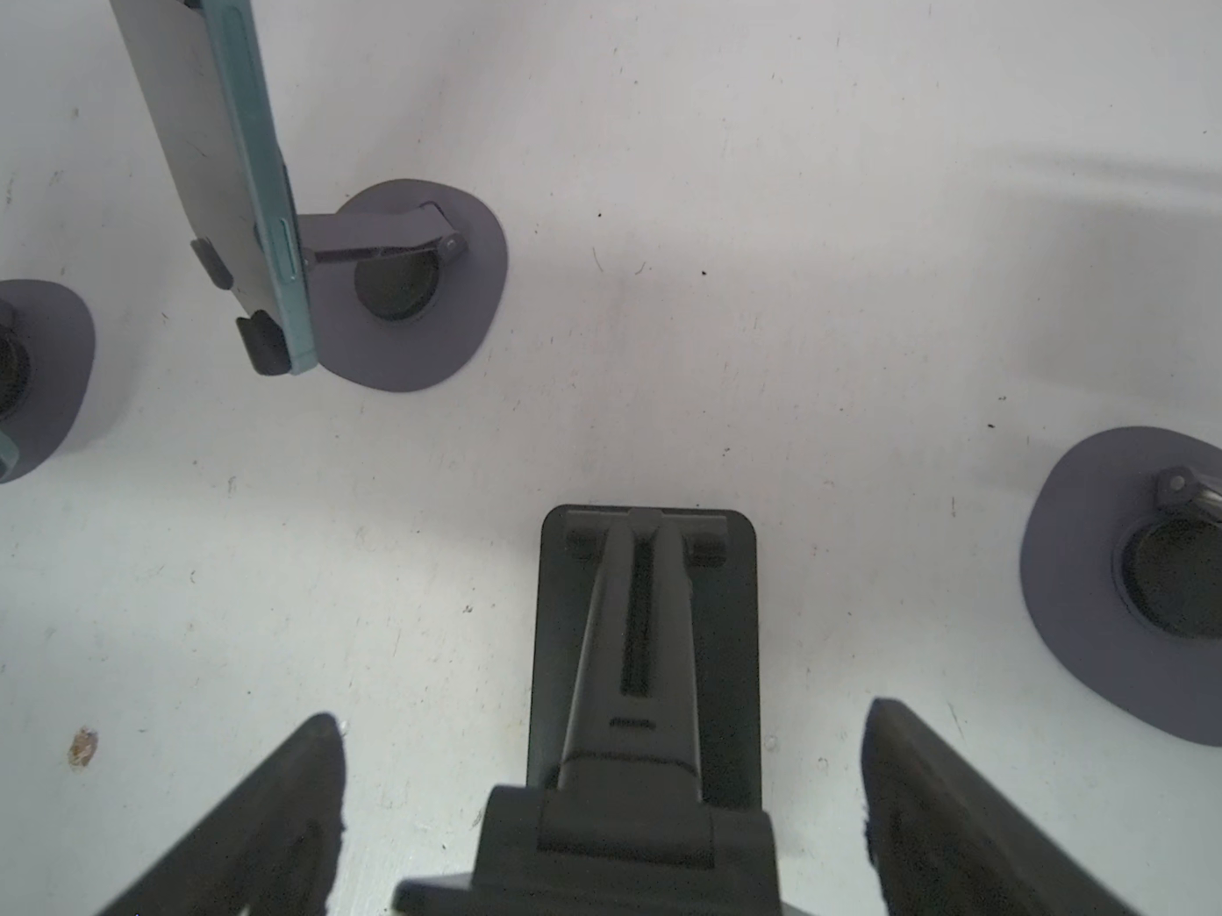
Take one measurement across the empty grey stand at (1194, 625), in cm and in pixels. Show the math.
Real size ≈ 8.6 cm
Edges: (1187, 738), (1206, 444)
Size in the image = sqrt((1206 - 1187)^2 + (738 - 444)^2) = 295 px
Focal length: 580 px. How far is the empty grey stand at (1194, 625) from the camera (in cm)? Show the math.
Distance from the camera = focal length * real size / size in the image = 580 * 8.6 / 295 = 16.9 cm
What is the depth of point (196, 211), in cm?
15.5
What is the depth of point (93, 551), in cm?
21.8
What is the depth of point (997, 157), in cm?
22.0
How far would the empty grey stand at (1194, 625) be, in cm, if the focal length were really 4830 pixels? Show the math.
Distance from the camera = focal length * real size / size in the image = 4830 * 8.6 / 295 = 140.8 cm
